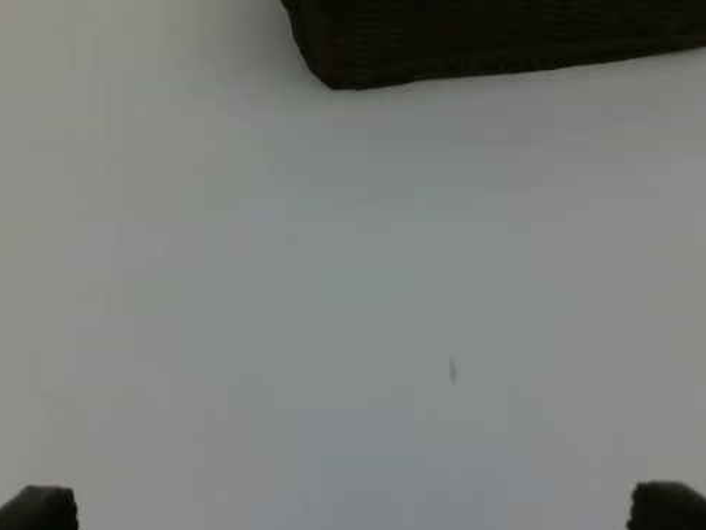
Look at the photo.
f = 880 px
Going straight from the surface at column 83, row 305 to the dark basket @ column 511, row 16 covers 10.2 inches.
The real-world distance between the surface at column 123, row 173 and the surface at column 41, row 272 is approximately 2.8 inches.
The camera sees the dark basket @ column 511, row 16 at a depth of 18.4 inches.
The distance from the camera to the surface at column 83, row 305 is 16.3 inches.
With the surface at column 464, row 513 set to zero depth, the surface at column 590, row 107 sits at 5.5 inches.
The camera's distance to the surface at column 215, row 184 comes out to 18.1 inches.
